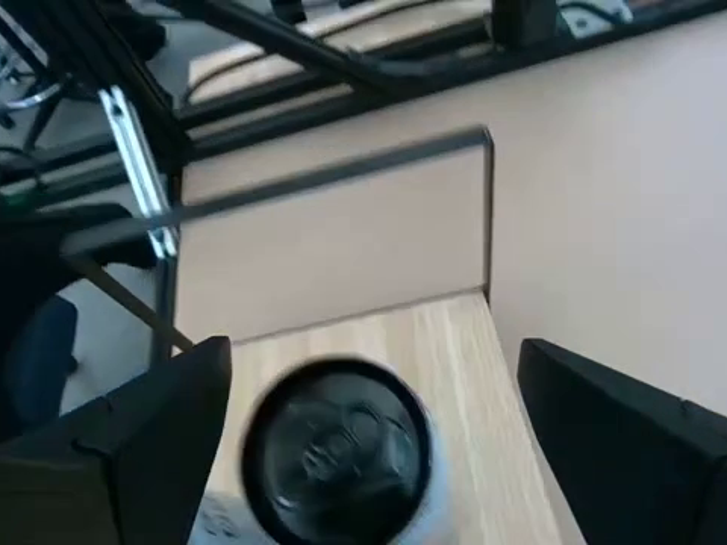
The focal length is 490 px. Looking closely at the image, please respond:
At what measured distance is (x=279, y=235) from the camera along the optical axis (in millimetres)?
427

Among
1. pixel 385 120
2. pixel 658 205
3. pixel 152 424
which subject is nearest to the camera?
pixel 152 424

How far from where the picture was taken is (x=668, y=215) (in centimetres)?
36.1

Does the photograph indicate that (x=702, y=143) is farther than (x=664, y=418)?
Yes

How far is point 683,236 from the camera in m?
0.350

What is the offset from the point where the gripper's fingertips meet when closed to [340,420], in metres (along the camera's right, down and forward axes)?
(-0.009, 0.015, 0.003)

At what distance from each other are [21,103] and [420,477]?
8.634ft

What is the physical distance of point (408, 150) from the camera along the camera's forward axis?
200 mm

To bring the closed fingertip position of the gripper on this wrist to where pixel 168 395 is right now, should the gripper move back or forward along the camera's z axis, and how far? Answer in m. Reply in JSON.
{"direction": "back", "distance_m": 0.037}

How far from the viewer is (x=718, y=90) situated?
1.333ft

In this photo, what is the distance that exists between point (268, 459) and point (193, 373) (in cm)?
4.0

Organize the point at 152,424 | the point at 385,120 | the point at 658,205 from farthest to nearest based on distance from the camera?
the point at 385,120 → the point at 658,205 → the point at 152,424

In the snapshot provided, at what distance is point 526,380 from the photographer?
10.6 cm

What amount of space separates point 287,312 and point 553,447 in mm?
304

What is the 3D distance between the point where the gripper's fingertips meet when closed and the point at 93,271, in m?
0.186

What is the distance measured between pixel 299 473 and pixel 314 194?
13.93 inches

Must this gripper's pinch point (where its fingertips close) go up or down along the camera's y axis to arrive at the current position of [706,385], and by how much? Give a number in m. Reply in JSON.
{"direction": "down", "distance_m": 0.047}

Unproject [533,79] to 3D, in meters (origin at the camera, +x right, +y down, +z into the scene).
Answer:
(0.153, -0.174, 0.454)

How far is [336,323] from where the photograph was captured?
316 mm

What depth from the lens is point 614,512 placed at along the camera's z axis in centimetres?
7.9

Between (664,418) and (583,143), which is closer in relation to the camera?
(664,418)

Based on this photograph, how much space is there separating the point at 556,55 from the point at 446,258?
23.0 centimetres

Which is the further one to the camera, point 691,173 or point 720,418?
point 691,173

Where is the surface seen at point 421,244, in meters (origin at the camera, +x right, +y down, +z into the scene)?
(0.045, -0.022, 0.391)

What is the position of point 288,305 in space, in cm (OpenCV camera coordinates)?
(-6.0, 2.6, 38.7)

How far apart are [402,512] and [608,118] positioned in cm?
40.4

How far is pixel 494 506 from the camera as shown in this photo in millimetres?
242
